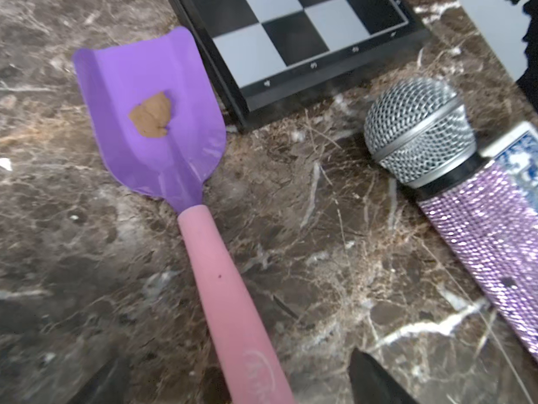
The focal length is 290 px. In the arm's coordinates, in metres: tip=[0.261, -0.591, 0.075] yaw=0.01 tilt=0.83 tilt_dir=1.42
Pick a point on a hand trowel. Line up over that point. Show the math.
Hand trowel: at (231, 309)
Where the gripper would land: (223, 354)
Offset right in the image ≈ 0.003 m
Offset up in the image ≈ 0.018 m
Image right, in the arm's axes = (cos(yaw), sin(yaw)) = (cos(0.01), sin(0.01)) = (1.000, 0.010)
Image up, in the arm's axes = (-sin(yaw), cos(yaw)) = (-0.010, 1.000)
Move = offset right * image right + offset up * image up = 0.003 * (1.000, 0.010) + 0.018 * (-0.010, 1.000) = (0.003, 0.018) m
Goal = tip + move = (0.261, -0.591) + (0.003, 0.018) = (0.264, -0.573) m
Distance to move = sqrt(0.003^2 + 0.018^2) = 0.018 m
Lined up already (within 0.02 m)? 0.018 < 0.02, so yes
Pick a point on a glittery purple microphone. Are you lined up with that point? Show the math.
Glittery purple microphone: at (528, 264)
Where the gripper would land: (223, 354)
Offset right in the image ≈ 0.146 m
Offset up in the image ≈ 0.036 m
Image right, in the arm's axes = (cos(yaw), sin(yaw)) = (cos(0.01), sin(0.01)) = (1.000, 0.010)
Image up, in the arm's axes = (-sin(yaw), cos(yaw)) = (-0.010, 1.000)
Move = offset right * image right + offset up * image up = 0.146 * (1.000, 0.010) + 0.036 * (-0.010, 1.000) = (0.146, 0.037) m
Goal = tip + move = (0.261, -0.591) + (0.146, 0.037) = (0.407, -0.554) m
Distance to move = sqrt(0.146^2 + 0.037^2) = 0.151 m
Lined up (within 0.02 m)? 0.151 >= 0.02, so no
